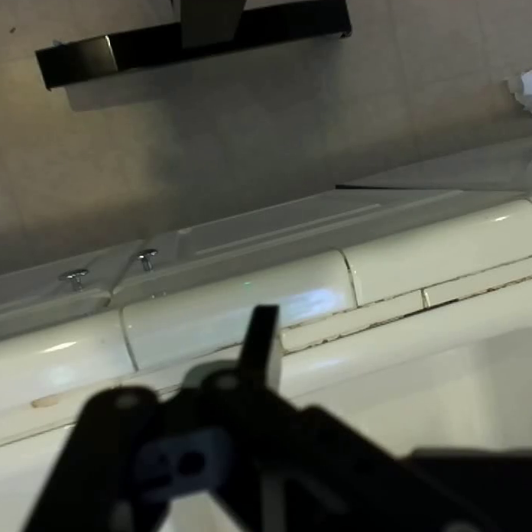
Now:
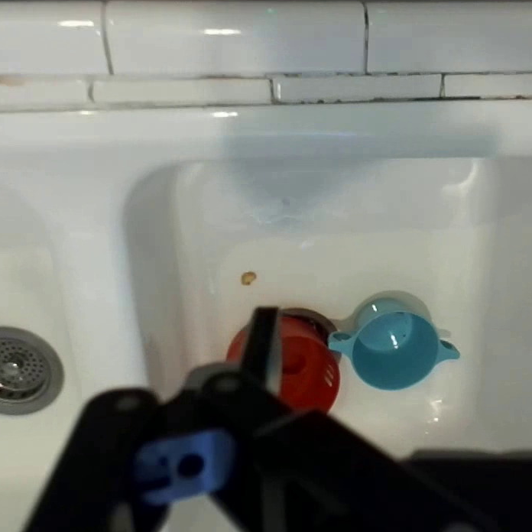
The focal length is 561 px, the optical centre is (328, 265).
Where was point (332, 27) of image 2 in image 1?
[320, 279]
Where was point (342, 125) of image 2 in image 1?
[347, 354]
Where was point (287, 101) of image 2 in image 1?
[295, 349]
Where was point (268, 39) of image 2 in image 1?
hidden
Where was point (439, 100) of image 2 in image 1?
[425, 310]
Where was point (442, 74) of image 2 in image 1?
[422, 289]
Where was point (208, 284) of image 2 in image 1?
hidden
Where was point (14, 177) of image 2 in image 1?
hidden
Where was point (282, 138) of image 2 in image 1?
[298, 380]
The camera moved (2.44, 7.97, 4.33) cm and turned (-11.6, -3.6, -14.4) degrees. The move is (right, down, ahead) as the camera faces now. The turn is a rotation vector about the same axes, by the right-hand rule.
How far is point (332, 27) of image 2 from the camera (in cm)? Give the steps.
Same point in image 1: (320, 279)
Lens distortion: small
With the camera's turn undone = (320, 279) rotated by (11.6, 3.6, 14.4) degrees = (366, 167)
Parallax in y = 167 - 27 = 140 px
Pixels from centre = 167 - 265 = -98 px
Depth = (focal length × move down - pixels from centre × move ahead) / parallax = (561 × 7.97 - (-98) × 4.33) / 140 = (4471.17 - (-424.34)) / 140 = 4895.51 / 140 = 35.0 cm
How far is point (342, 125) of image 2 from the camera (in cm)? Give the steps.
Same point in image 1: (347, 354)
Lens distortion: small
With the camera's turn undone = (347, 354) rotated by (11.6, 3.6, 14.4) degrees = (373, 247)
Parallax in y = 247 - 125 = 122 px
Pixels from centre = 247 - 265 = -18 px
Depth = (focal length × move down - pixels from centre × move ahead) / parallax = (561 × 7.97 - (-18) × 4.33) / 122 = (4471.17 - (-77.94)) / 122 = 4549.11 / 122 = 37.3 cm
